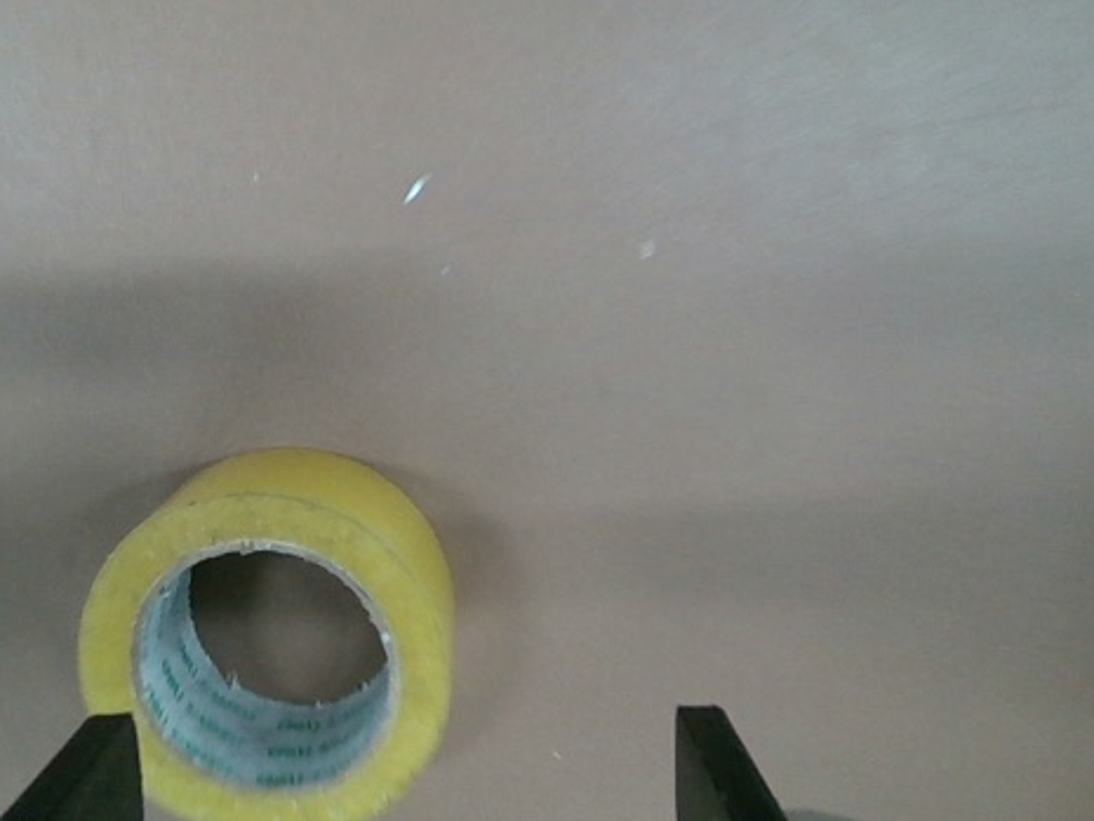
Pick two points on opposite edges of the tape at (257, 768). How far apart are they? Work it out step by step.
True span ≈ 10.5 cm
Opposite edges: (81, 639), (450, 650)
Span in pixels = √((450 - 81)² + (650 - 639)²) = 369 px
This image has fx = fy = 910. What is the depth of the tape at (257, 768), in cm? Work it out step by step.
Depth = focal length · true span / span in pixels = 910 · 10.5 / 369 = 25.9 cm
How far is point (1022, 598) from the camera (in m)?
0.30
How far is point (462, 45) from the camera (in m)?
0.27
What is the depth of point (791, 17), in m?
0.26
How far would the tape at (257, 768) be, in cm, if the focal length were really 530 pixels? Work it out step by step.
Depth = focal length · true span / span in pixels = 530 · 10.5 / 369 = 15.1 cm
